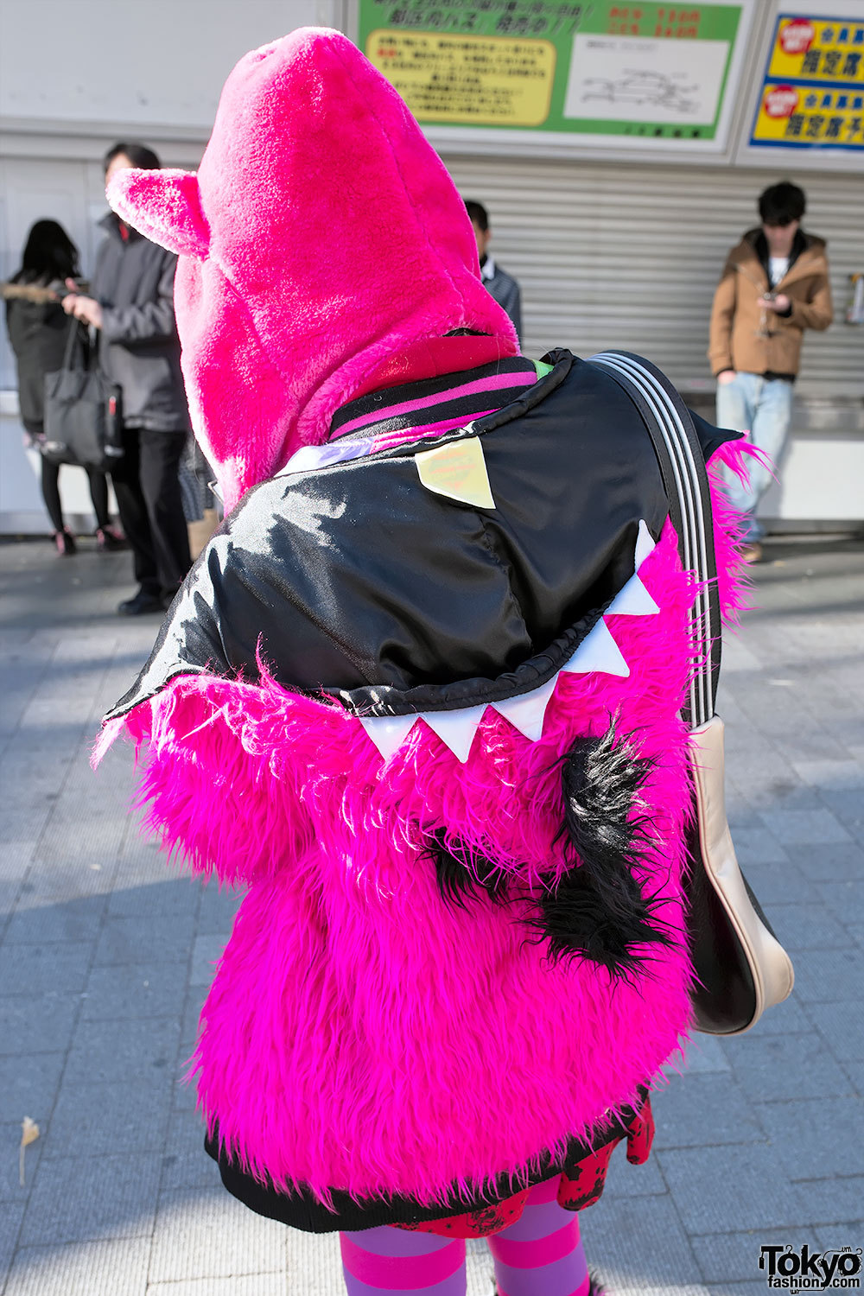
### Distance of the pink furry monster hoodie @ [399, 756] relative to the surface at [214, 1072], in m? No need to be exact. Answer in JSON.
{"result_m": 0.5}

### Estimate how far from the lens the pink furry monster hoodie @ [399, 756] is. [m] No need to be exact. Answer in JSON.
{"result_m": 1.5}

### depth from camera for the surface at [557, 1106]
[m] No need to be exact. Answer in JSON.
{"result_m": 1.7}

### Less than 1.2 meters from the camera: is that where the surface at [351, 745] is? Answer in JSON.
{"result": false}

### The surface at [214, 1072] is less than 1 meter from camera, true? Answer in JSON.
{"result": false}

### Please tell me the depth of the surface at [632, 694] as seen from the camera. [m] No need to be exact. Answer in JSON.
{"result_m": 1.6}

